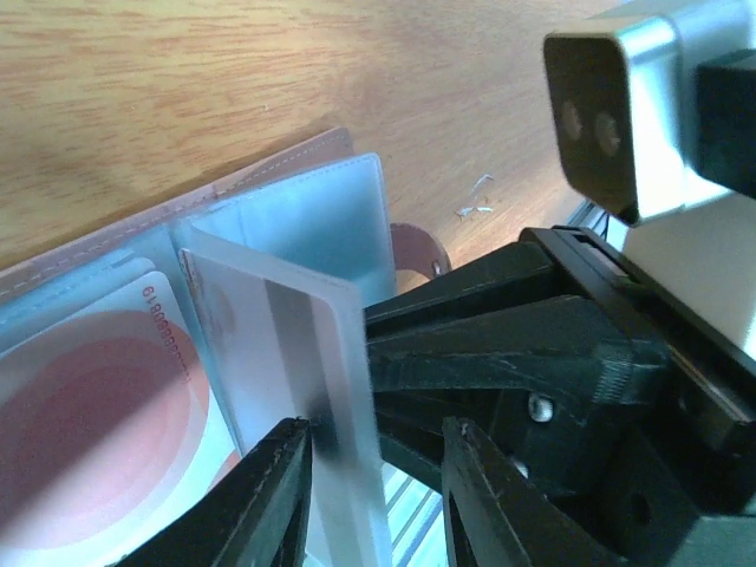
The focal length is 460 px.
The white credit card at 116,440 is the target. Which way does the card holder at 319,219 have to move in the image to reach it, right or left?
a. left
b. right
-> a. left
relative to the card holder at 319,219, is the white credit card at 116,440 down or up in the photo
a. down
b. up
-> a. down
